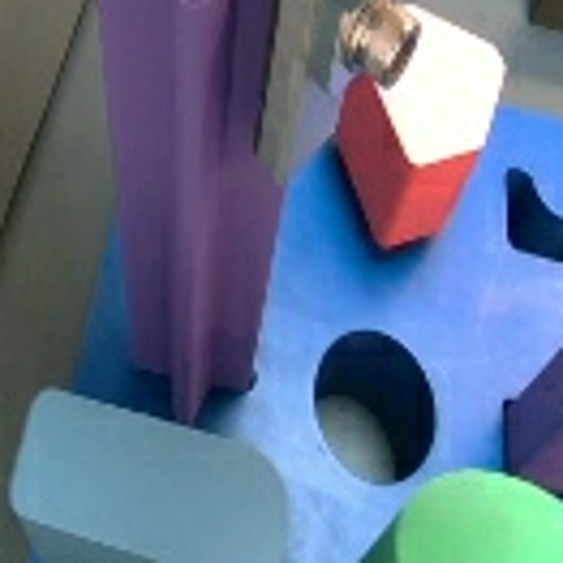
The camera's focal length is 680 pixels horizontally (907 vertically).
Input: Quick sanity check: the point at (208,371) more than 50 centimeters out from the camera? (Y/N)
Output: N
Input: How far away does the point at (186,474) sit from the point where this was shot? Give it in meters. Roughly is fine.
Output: Approximately 0.13 meters
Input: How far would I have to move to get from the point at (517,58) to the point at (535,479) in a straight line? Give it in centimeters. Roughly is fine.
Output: Approximately 22 centimeters
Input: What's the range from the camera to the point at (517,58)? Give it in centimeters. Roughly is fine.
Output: Approximately 40 centimeters
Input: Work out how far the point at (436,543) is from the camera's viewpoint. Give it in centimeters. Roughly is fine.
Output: Approximately 13 centimeters
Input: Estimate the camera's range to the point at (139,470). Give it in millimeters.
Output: Approximately 130 millimeters
